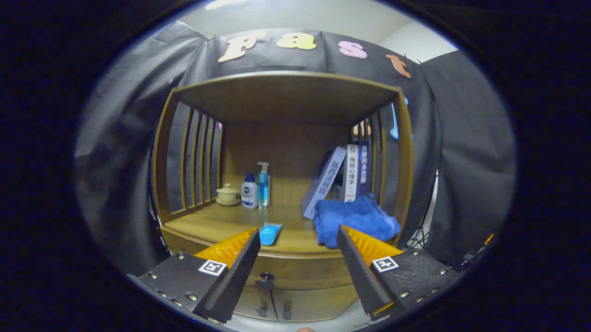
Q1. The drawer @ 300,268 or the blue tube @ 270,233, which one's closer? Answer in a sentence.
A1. That would be the drawer.

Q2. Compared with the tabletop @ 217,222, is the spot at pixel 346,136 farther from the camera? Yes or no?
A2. yes

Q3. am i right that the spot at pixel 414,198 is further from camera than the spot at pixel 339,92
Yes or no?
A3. yes

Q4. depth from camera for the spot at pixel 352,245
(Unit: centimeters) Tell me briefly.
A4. 10.1 centimetres or so.

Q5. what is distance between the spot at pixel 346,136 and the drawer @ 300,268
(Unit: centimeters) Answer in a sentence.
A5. I get 56.0 centimetres.

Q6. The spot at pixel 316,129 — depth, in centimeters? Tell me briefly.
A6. 58.9 centimetres or so.

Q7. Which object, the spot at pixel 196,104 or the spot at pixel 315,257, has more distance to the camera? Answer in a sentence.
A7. That would be the spot at pixel 196,104.

